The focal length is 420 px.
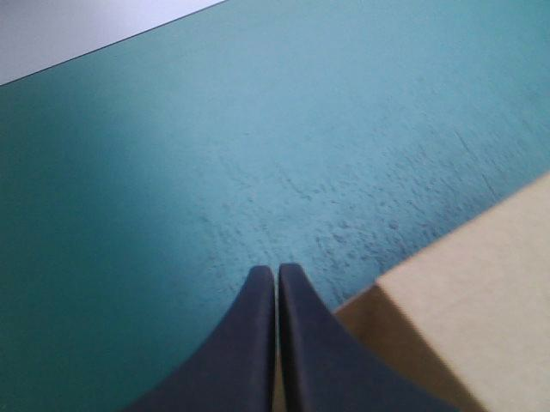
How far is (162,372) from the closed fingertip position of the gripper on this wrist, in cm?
31.5

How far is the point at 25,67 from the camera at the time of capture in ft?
1.66

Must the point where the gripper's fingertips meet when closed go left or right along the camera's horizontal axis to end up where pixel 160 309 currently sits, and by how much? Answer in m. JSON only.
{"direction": "left", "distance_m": 0.107}

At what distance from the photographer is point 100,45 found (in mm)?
518

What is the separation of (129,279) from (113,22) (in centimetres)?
32.1

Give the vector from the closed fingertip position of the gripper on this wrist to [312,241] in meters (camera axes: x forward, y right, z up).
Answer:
(0.312, 0.040, -0.026)

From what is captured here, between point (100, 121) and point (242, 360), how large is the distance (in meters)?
0.46

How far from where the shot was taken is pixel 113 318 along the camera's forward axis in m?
0.40

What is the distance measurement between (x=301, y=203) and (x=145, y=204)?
162mm

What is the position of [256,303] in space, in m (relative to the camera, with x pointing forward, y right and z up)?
(0.094, -0.003, -0.026)

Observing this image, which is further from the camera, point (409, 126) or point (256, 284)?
point (409, 126)

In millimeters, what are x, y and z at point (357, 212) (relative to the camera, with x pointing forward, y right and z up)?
(444, 89, -29)

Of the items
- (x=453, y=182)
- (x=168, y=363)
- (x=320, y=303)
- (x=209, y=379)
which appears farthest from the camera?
(x=453, y=182)

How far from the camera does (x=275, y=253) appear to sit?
42.7 centimetres

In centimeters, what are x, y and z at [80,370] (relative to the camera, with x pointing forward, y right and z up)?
(38.4, -17.1, -16.6)

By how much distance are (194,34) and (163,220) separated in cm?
23.7

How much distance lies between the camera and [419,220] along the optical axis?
1.452 ft

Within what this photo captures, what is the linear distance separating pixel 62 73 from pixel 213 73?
17.4 centimetres

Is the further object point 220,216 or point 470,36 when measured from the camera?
point 470,36

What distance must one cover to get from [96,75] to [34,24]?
115mm

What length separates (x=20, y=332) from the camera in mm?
395

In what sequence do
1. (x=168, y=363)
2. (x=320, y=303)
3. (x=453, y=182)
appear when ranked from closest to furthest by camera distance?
(x=320, y=303) → (x=168, y=363) → (x=453, y=182)

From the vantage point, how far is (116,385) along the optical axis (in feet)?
1.25

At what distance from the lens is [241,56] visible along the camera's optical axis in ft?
1.68

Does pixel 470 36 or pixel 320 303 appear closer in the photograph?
pixel 320 303

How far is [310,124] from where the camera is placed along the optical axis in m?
0.48

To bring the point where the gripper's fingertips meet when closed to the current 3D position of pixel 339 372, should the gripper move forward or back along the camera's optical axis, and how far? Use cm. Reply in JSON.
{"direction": "back", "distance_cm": 5.2}
